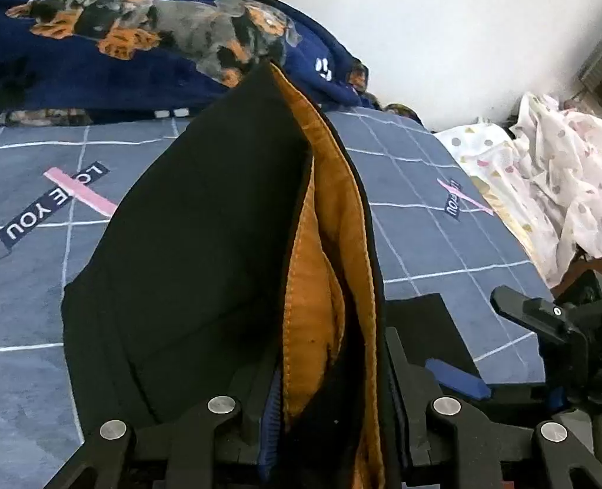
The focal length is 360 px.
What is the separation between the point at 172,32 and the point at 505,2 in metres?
0.84

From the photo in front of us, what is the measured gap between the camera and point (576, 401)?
17.8cm

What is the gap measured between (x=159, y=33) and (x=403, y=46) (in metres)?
0.58

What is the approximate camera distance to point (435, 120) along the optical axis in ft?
3.22

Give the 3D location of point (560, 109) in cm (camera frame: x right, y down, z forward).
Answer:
(99.1, -52.8, 106.0)

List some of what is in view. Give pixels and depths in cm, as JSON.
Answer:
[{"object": "navy dog-print blanket", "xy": [96, 37], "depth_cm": 33.7}, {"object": "black pants", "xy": [213, 255], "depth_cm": 12.8}, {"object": "white spotted cloth", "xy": [566, 172], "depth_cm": 85.6}]

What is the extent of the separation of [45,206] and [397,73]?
0.79m

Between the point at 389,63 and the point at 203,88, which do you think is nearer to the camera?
the point at 203,88

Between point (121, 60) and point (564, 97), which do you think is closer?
point (121, 60)

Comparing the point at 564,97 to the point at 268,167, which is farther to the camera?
the point at 564,97

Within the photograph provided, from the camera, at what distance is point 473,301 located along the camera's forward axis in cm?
44.8

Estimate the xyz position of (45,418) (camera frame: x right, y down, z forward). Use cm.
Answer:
(-18.7, 12.3, 18.9)

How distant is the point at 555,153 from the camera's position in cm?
89.3

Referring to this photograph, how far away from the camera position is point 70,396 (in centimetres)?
20.8

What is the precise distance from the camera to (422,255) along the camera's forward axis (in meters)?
0.47

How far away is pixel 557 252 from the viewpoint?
0.84 metres

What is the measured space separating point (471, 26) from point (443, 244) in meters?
0.64

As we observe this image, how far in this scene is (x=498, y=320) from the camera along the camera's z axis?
44.4 cm
